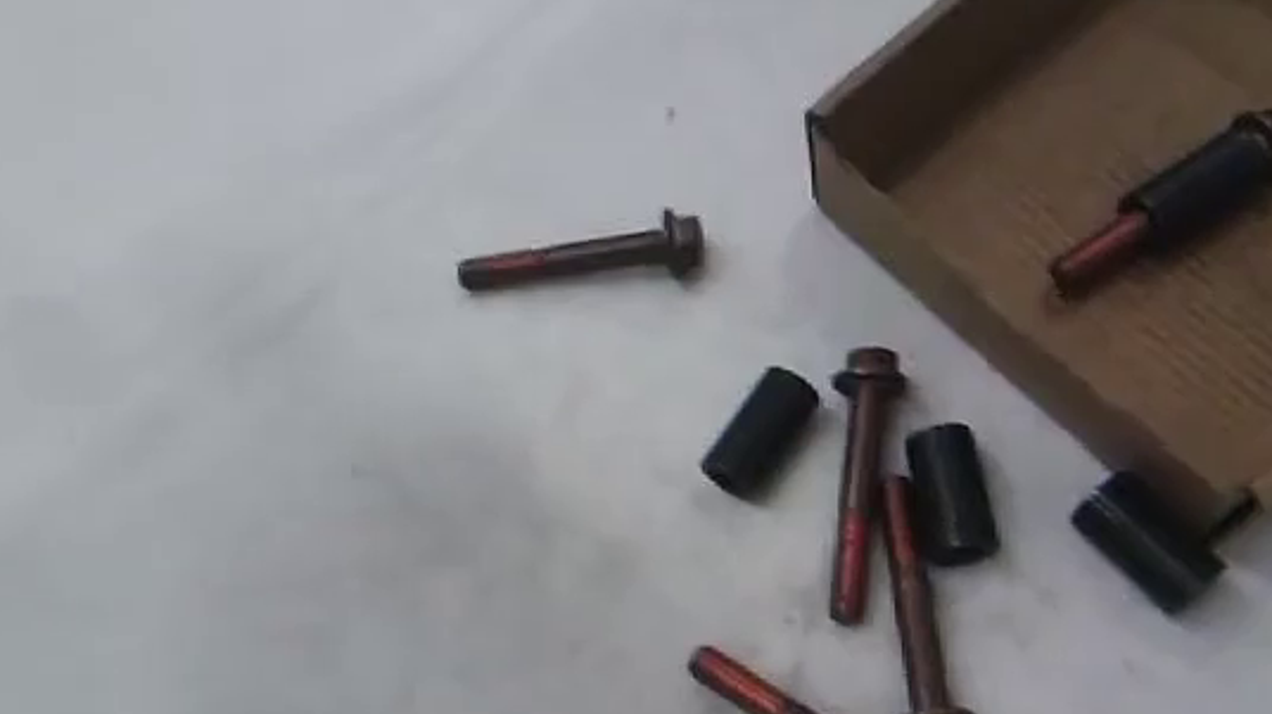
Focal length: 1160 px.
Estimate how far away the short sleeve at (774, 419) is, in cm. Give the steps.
Physical size ≈ 3.6 cm
Edges: (725, 489), (803, 379)
Size in the image = √((803 − 725)² + (489 − 379)²) = 135 px
Distance from the camera = focal length × physical size / size in the image = 1160 × 3.6 / 135 = 30.9 cm
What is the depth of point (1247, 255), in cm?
31.7
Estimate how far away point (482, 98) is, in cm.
37.6
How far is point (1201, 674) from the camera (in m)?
0.28
